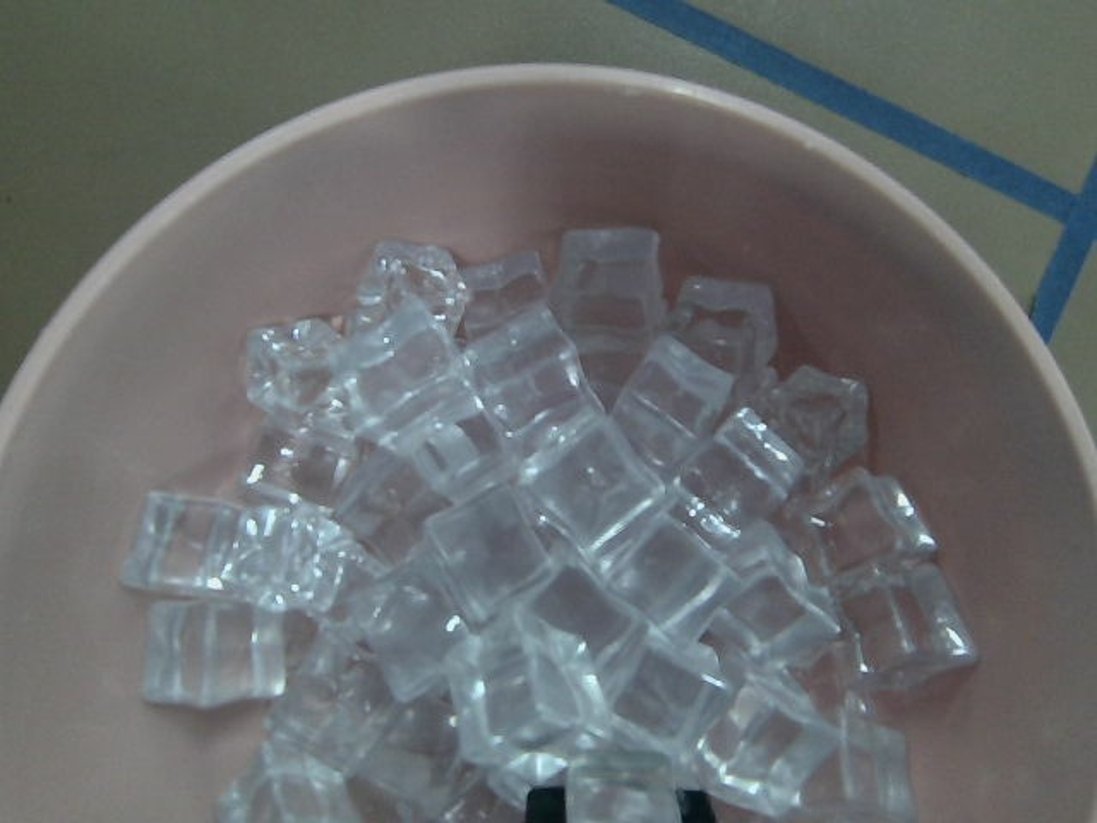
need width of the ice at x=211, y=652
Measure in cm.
2.9 centimeters or so.
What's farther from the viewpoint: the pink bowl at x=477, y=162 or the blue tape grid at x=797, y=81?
The farther one is the blue tape grid.
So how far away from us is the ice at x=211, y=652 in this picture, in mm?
Approximately 175 millimeters.
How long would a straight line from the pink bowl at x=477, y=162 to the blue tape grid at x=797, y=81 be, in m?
Roughly 0.129 meters.
